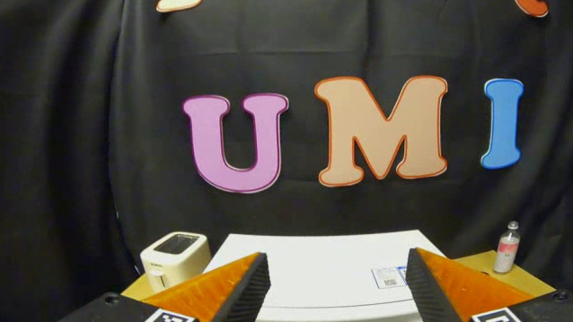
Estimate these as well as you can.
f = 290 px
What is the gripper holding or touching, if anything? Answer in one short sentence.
The gripper isn't holding anything.
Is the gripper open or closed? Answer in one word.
Open
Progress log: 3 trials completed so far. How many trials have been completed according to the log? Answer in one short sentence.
3 trials have been completed.
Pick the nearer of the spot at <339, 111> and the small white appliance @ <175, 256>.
small white appliance @ <175, 256>
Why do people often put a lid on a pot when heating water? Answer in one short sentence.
A lid traps heat so the water boils faster.
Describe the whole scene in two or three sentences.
A large white box-like object with a small label sits in front of a black curtain, with a small whitish device with a dark panel on the left and a small bottle on the right. Large colorful letters, including a purple U, a tan M and a blue I, are attached to the curtain. Two gripper fingers with orange inner surfaces reach in from the bottom of the view.
